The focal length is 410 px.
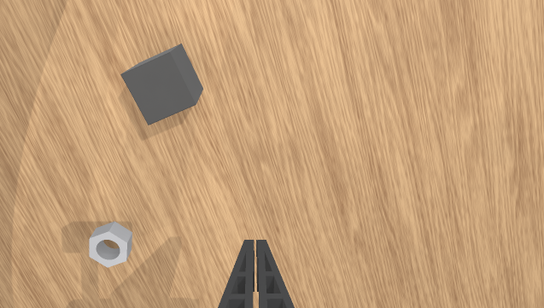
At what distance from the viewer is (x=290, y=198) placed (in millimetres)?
433

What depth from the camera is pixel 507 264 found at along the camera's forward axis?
479 mm

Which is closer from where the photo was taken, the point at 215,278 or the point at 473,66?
the point at 473,66

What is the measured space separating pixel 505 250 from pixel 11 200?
0.533 metres

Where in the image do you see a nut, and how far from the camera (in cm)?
(107, 252), 43.5 cm

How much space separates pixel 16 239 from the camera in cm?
43.3

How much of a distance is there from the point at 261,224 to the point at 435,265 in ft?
0.662

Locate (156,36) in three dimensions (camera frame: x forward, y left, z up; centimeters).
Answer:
(36.7, 10.4, 10.7)

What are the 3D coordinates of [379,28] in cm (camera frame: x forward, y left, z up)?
(37.6, -9.7, 11.4)

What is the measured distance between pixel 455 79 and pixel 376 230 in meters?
0.174

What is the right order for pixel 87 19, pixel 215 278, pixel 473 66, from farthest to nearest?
pixel 215 278
pixel 473 66
pixel 87 19

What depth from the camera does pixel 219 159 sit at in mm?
413

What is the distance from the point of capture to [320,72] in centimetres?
38.8

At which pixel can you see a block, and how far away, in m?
(164, 84), 0.321 m

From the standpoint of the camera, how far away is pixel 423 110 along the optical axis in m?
0.407

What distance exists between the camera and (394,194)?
1.438 feet

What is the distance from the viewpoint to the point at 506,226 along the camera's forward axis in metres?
0.460

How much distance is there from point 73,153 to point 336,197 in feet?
0.889
